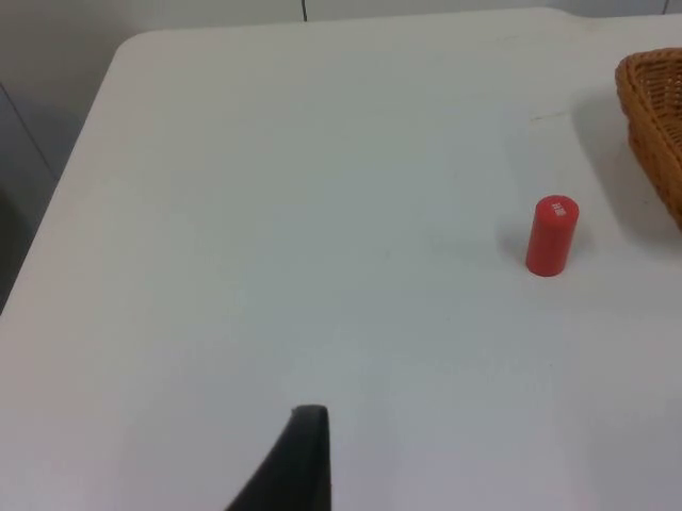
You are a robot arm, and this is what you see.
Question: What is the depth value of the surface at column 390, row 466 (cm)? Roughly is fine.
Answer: 40 cm or so.

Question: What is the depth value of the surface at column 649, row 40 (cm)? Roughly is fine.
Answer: 68 cm or so.

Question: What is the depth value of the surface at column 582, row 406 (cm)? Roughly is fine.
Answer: 42 cm or so.

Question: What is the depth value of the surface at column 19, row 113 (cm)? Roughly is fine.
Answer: 84 cm or so.

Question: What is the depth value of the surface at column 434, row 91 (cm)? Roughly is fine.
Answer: 65 cm or so.

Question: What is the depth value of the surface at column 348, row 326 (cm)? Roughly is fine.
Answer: 48 cm or so.

